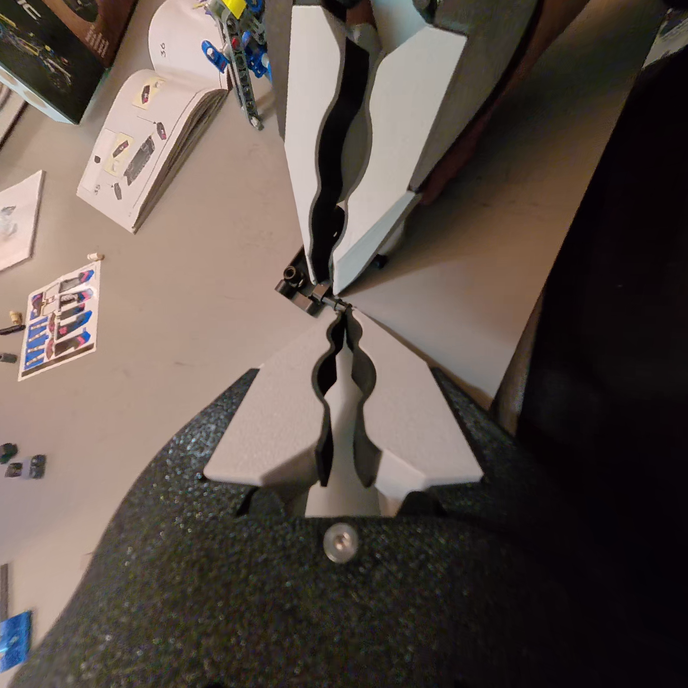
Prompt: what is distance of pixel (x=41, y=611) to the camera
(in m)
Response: approximately 0.170 m

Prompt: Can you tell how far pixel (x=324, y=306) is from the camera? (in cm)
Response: approximately 16.0 cm

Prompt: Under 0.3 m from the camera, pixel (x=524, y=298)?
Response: yes

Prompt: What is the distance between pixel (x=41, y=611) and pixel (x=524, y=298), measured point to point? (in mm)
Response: approximately 318 mm

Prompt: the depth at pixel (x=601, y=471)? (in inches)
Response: approximately 4.2 in

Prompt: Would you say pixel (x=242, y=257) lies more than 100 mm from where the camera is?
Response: yes

